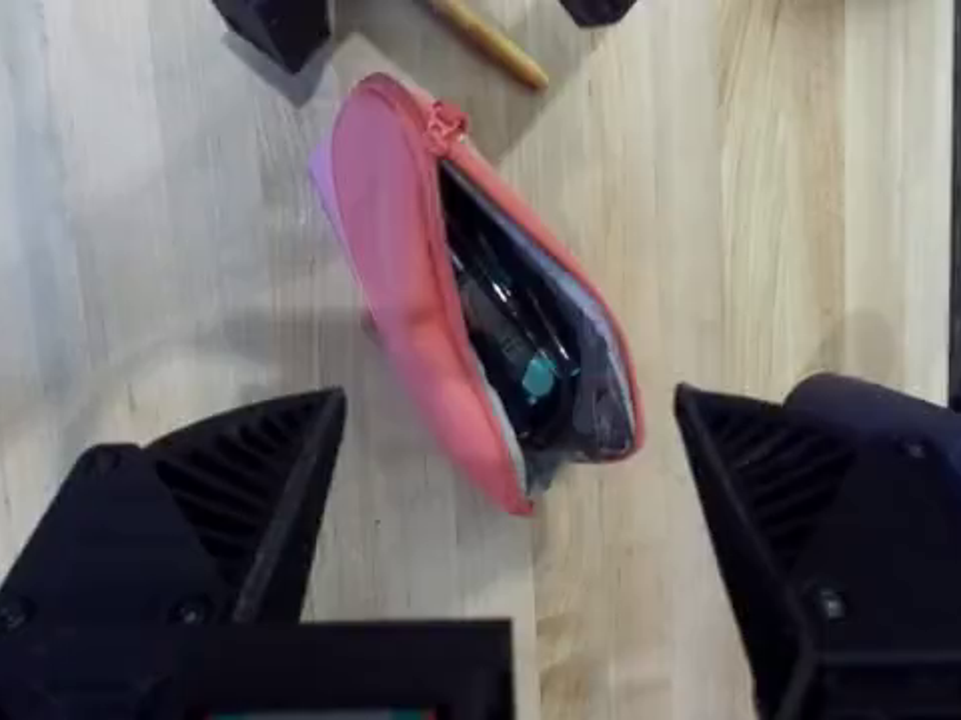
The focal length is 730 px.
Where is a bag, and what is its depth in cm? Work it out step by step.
Location: (499, 333)
Edge pixels: (350, 94), (575, 459)
Size in the image = √((575 − 350)² + (459 − 94)²) = 429 px
True size ≈ 22.0 cm
Depth = focal length × true size ÷ size in the image = 730 × 22.0 ÷ 429 = 37.4 cm
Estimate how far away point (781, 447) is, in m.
0.152
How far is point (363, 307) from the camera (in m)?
0.407
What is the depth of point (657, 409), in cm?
46.1
